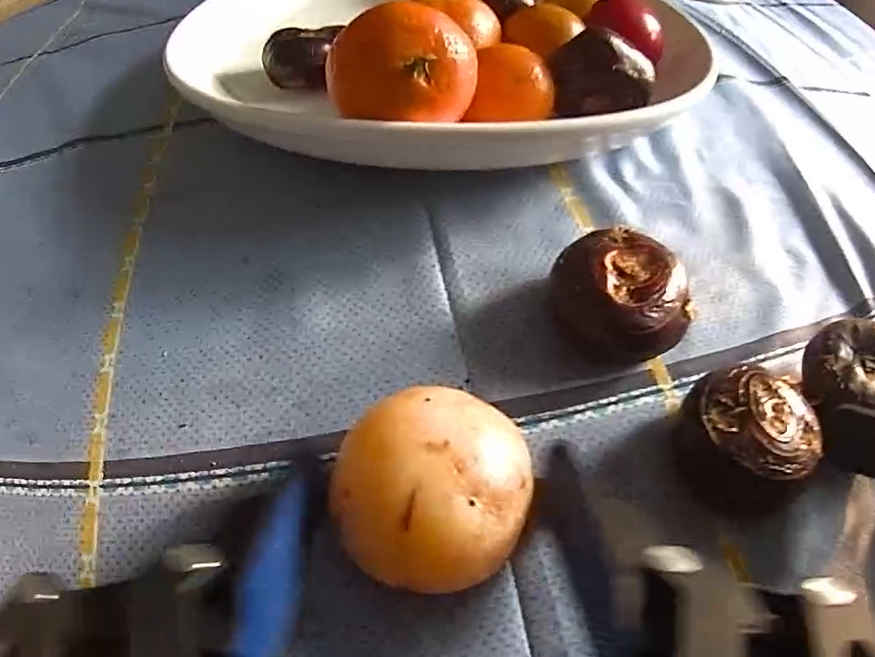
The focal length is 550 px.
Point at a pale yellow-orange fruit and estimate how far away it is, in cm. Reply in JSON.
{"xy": [430, 482], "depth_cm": 9.5}
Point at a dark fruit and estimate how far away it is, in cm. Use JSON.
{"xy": [618, 286], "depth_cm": 13.7}
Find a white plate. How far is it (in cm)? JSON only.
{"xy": [213, 49], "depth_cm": 22.8}
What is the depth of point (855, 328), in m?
0.127
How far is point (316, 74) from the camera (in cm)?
20.8
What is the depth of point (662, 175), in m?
0.199
